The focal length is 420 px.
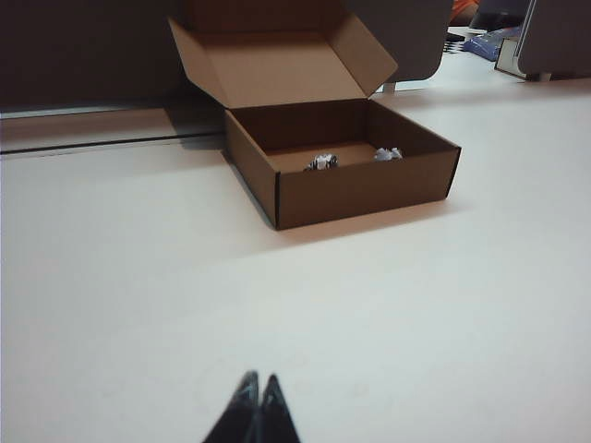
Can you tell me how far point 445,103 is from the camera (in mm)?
764

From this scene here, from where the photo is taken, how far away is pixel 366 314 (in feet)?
1.029

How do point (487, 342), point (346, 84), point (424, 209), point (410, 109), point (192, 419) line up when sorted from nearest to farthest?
point (192, 419) < point (487, 342) < point (424, 209) < point (346, 84) < point (410, 109)

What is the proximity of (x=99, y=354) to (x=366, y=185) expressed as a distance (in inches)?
10.54

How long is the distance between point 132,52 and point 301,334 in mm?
535

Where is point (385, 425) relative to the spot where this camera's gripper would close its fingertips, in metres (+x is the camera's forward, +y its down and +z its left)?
(0.147, 0.078, -0.056)

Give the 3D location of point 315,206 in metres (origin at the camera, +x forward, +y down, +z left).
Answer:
(0.401, -0.016, -0.012)

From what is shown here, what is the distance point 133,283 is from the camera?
33.2 centimetres

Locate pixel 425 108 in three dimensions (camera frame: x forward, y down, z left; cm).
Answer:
(73.8, -20.1, -21.4)

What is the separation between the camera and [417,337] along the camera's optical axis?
11.70 inches

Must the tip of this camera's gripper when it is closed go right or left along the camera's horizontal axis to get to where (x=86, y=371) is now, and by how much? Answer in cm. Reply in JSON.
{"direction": "left", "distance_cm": 12.6}

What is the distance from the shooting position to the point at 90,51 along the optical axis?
609 mm

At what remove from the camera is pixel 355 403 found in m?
0.252

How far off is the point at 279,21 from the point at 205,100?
0.571 feet

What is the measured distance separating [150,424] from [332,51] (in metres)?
0.583

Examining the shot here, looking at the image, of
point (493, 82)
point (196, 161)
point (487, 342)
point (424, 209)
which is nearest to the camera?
point (487, 342)

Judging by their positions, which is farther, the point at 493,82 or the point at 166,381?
the point at 493,82

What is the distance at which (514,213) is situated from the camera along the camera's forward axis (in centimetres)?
44.8

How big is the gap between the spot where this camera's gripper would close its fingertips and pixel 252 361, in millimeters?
189

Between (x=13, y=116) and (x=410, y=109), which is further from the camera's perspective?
(x=410, y=109)

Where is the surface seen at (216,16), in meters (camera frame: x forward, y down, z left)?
(0.620, -0.304, 0.128)

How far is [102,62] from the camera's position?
622 mm

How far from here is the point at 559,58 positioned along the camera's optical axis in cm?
91.3

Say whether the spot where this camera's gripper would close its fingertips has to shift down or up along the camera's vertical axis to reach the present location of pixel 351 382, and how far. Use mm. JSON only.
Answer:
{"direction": "down", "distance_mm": 63}

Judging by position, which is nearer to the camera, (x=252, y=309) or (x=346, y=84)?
(x=252, y=309)

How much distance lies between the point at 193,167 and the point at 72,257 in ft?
0.626

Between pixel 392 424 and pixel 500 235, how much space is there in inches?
9.56
